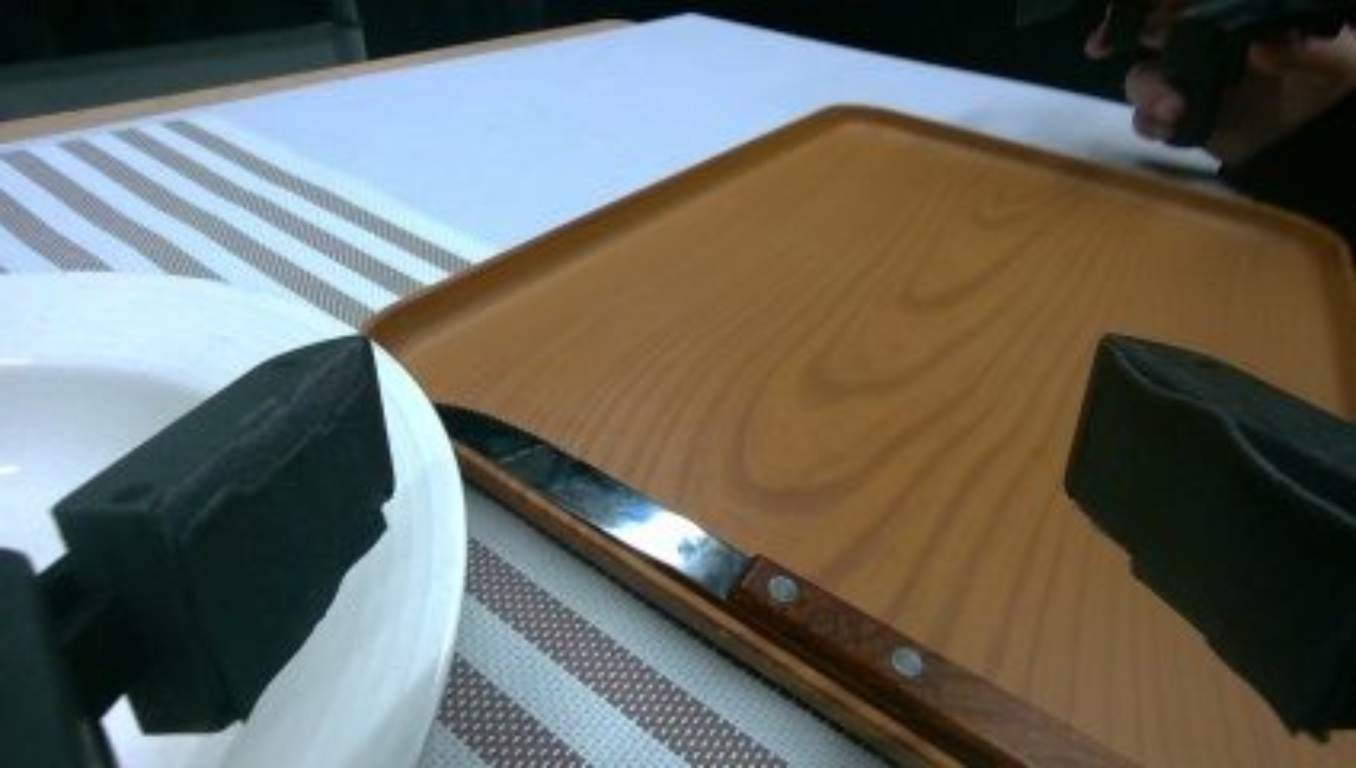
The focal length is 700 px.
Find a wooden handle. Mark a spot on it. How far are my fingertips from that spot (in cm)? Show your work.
Where the fingertips would meet: pixel (740, 396), depth ≈ 11.2 cm
Wooden handle: pixel (964, 712), depth ≈ 11.8 cm
Forward = object depth − fingertip depth = 11.8 − 11.2 = 0.6 cm
Right of the fingertips ≈ 3.9 cm
Down from the fingertips ≈ 5.4 cm
Total distance = √(forward² + right² + down²) = √(0.6² + 3.9² + 5.4²) = 6.7 cm
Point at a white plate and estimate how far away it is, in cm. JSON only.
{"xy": [126, 344], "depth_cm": 16.6}
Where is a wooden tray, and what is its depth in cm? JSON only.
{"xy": [797, 334], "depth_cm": 24.2}
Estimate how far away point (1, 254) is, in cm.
24.4
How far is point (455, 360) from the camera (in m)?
0.213
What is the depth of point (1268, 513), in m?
0.061
